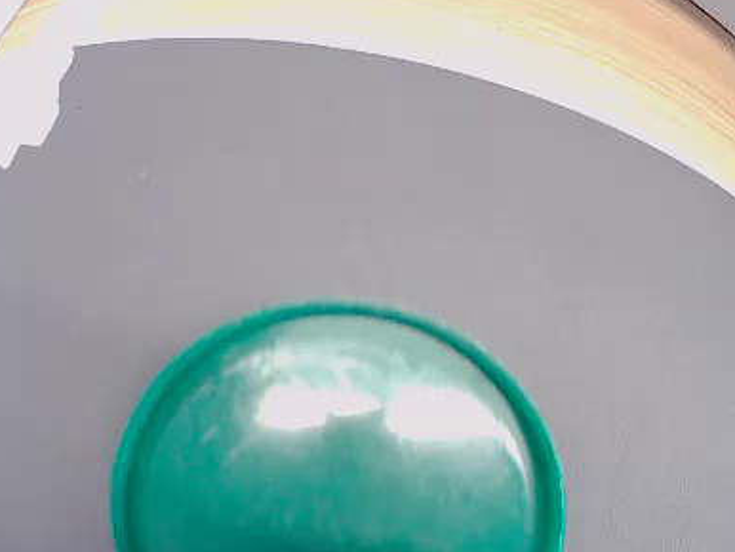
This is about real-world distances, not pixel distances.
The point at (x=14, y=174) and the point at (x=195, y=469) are 0.09 m apart.
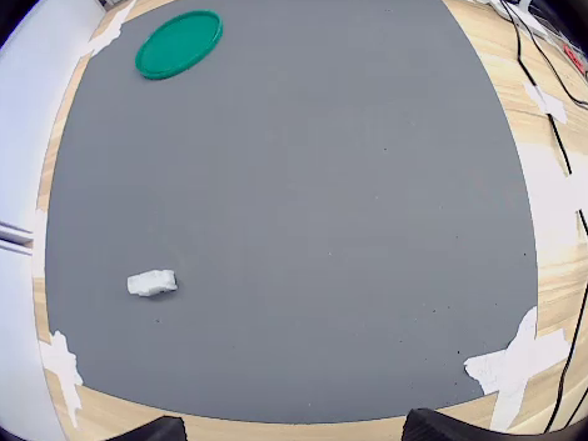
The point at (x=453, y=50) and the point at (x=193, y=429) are 0.34 m apart.
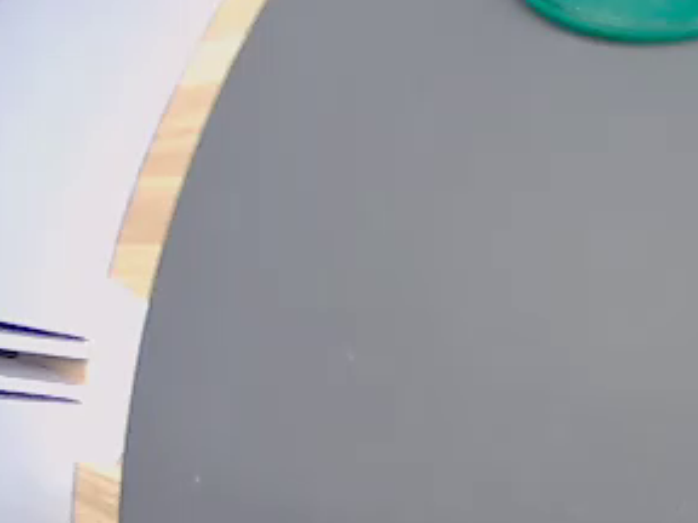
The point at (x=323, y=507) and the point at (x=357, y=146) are 0.10 m apart.
